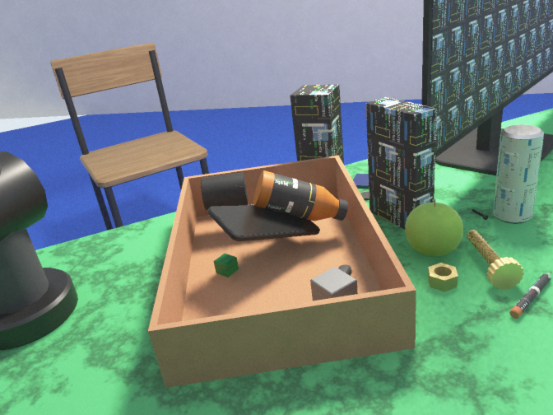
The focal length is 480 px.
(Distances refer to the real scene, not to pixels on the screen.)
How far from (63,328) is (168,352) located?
20.2cm

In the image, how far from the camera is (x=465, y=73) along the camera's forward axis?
71.7 cm

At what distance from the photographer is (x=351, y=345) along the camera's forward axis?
483 millimetres

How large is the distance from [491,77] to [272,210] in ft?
1.48

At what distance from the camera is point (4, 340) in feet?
1.84

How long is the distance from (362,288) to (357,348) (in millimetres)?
113

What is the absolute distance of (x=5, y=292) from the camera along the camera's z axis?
566 mm

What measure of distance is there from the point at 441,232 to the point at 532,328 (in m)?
0.15

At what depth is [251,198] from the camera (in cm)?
81.2

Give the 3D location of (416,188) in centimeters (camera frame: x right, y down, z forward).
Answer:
(19.5, -2.6, 65.6)

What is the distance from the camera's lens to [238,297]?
0.60 metres

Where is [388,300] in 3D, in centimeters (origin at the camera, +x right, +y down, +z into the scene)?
(11.0, 9.0, 46.1)

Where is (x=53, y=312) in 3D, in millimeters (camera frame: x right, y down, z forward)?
(-272, 128, 585)

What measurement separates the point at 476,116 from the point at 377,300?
1.540 ft

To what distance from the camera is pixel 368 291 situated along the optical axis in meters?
0.58

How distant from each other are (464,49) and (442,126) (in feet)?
0.38

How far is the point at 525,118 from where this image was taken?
1.06m

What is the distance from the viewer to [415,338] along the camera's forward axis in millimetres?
504
